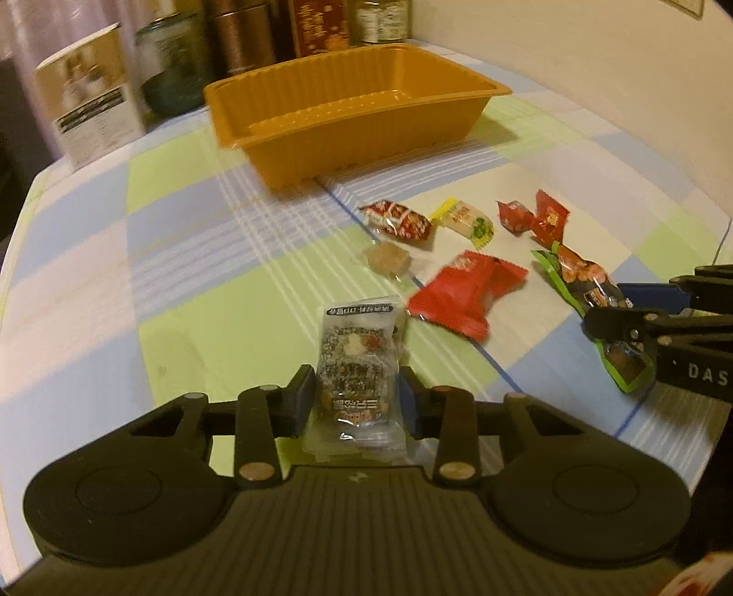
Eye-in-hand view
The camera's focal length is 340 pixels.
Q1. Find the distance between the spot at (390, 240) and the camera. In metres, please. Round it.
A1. 0.23 metres.

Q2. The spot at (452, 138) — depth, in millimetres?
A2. 310 millimetres.

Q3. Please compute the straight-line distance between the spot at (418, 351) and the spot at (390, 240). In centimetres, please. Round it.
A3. 9 centimetres.

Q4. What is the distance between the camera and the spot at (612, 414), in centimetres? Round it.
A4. 14 centimetres.

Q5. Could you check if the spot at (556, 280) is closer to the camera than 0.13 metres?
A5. No.

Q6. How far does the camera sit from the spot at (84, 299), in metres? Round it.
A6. 0.21 metres.

